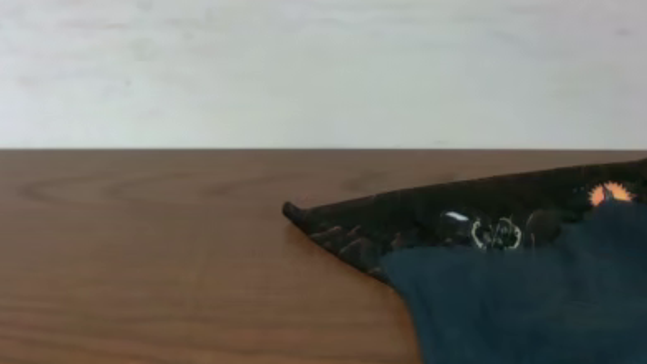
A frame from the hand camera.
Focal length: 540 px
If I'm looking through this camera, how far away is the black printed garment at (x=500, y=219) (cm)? Around 45 cm.
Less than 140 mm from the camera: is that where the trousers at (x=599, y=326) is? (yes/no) No.
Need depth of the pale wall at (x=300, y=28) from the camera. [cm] The camera is 56 cm from the pale wall at (x=300, y=28).
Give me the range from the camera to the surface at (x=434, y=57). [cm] The surface at (x=434, y=57) sits about 57 cm away.
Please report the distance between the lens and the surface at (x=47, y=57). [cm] 59 cm, roughly.
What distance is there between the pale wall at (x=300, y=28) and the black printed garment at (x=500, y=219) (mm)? Approximately 278 mm.
